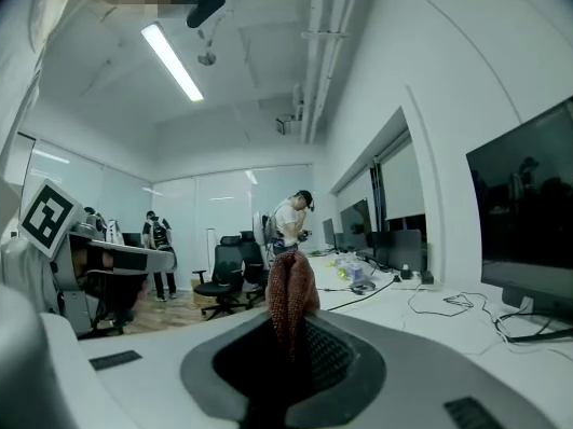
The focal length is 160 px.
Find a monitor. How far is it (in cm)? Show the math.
Pixel: (355, 219)
Edge pixels: (354, 204), (359, 248)
Size in pixels = sqrt((359 - 354)**2 + (248 - 204)**2) = 44 px
Physical size ~ 32.2 cm
Distance = focal length * physical size / size in pixels = 160 * 32.2 / 44 = 117.1 cm
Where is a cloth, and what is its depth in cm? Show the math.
Pixel: (292, 295)
Edge pixels: (283, 253), (301, 341)
Size in pixels = sqrt((301 - 283)**2 + (341 - 253)**2) = 90 px
Physical size ~ 5.5 cm
Distance = focal length * physical size / size in pixels = 160 * 5.5 / 90 = 9.8 cm
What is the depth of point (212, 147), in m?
2.910
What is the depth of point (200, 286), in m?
1.807
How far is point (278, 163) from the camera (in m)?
2.931
